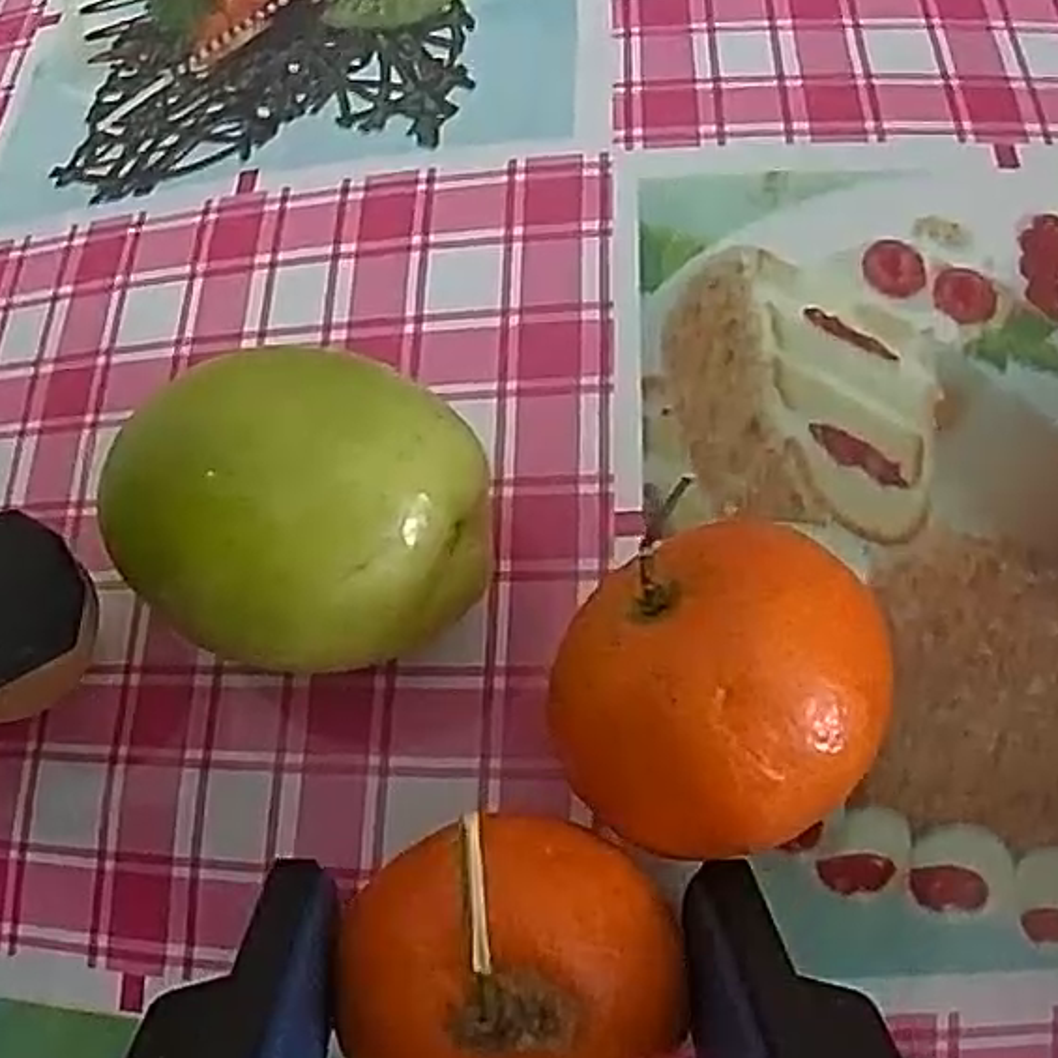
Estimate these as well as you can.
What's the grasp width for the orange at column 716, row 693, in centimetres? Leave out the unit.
3.3
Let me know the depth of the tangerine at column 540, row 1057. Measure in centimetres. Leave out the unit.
10.0
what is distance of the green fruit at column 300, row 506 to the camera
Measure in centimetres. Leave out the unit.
12.2
